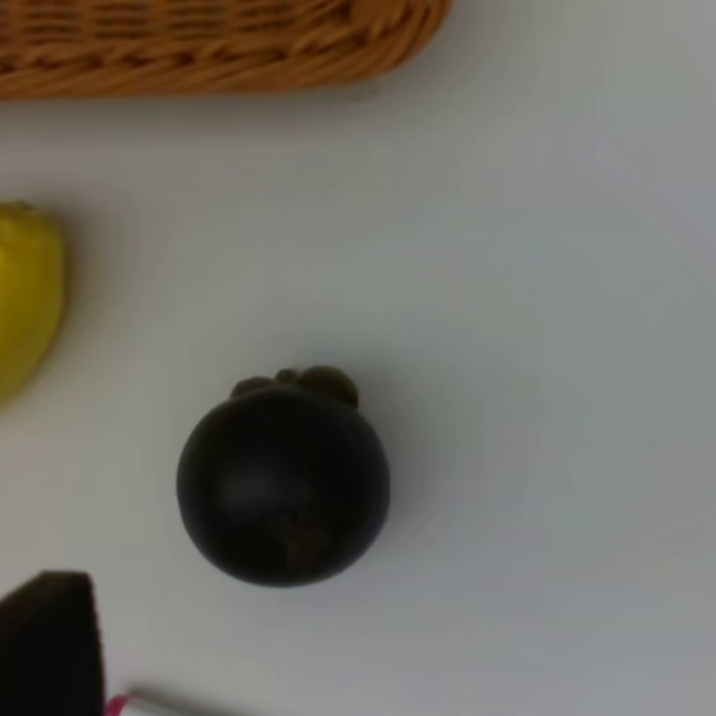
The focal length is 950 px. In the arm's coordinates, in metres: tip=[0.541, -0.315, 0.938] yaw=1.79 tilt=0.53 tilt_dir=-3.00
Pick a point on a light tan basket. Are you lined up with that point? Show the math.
Light tan basket: pixel (10, 54)
Where the gripper would land: (429, 547)
Gap right in the picture ≈ -0.120 m
Gap up in the picture ≈ 0.145 m
Picture right, in the arm's axes = (cos(yaw), sin(yaw)) = (cos(1.79), sin(1.79)) = (-0.217, 0.976)
Picture up, in the arm's axes = (-sin(yaw), cos(yaw)) = (-0.976, -0.217)
Move = gap right * picture right + gap up * picture up = -0.120 * (-0.217, 0.976) + 0.145 * (-0.976, -0.217) = (-0.115, -0.149) m
Target = tip + move = (0.541, -0.315) + (-0.115, -0.149) = (0.426, -0.464) m
Length of the move = sqrt((-0.115)^2 + (-0.149)^2) = 0.188 m
Lined up (within 0.02 m)? 0.188 >= 0.02, so no
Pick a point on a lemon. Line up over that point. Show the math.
Lemon: pixel (0, 252)
Where the gripper would land: (429, 547)
Gap right in the picture ≈ -0.129 m
Gap up in the picture ≈ 0.092 m
Picture right, in the arm's axes = (cos(yaw), sin(yaw)) = (cos(1.79), sin(1.79)) = (-0.217, 0.976)
Picture up, in the arm's axes = (-sin(yaw), cos(yaw)) = (-0.976, -0.217)
Move = gap right * picture right + gap up * picture up = -0.129 * (-0.217, 0.976) + 0.092 * (-0.976, -0.217) = (-0.062, -0.146) m
Target = tip + move = (0.541, -0.315) + (-0.062, -0.146) = (0.479, -0.461) m
Length of the move = sqrt((-0.062)^2 + (-0.146)^2) = 0.159 m
Lined up already (within 0.02 m)? 0.159 >= 0.02, so no
